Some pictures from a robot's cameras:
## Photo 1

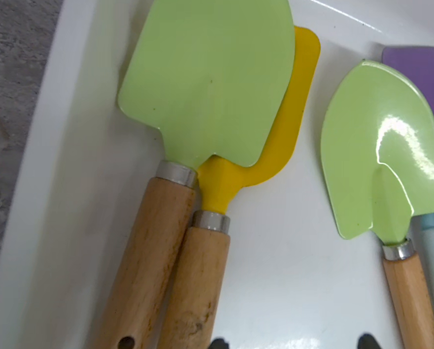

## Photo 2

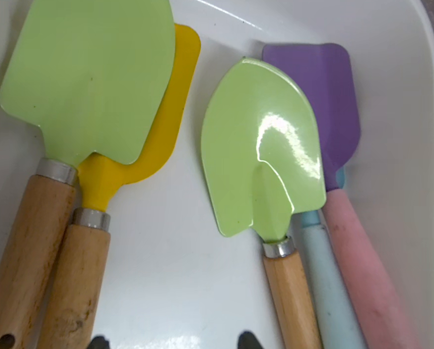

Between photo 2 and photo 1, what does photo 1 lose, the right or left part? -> right
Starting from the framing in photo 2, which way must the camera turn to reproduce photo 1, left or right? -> left
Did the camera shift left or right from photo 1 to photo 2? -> right
